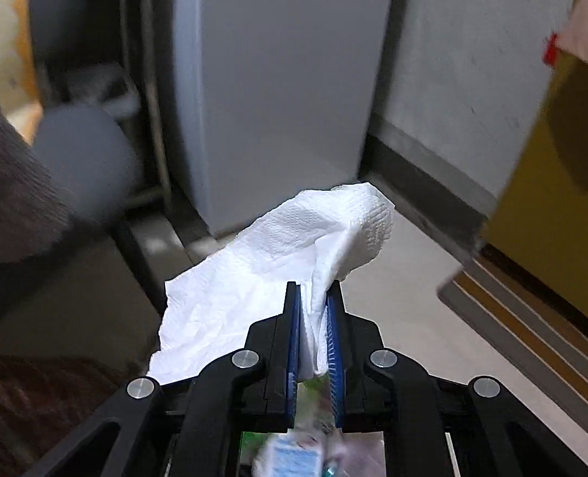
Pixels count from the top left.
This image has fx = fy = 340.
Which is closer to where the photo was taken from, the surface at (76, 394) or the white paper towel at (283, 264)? white paper towel at (283, 264)
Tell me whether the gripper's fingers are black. Yes, the gripper's fingers are mostly black.
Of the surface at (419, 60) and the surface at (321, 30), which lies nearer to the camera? surface at (321, 30)
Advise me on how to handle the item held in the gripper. Keep a gentle but steady pinch on the thin white sheet so that it neither tears nor slips out.
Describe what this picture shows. A black gripper holds a crumpled white sheet that looks like a paper towel or cloth above some colourful items, with a pale floor, a grey cabinet-like object and a yellowish-brown panel in the background.
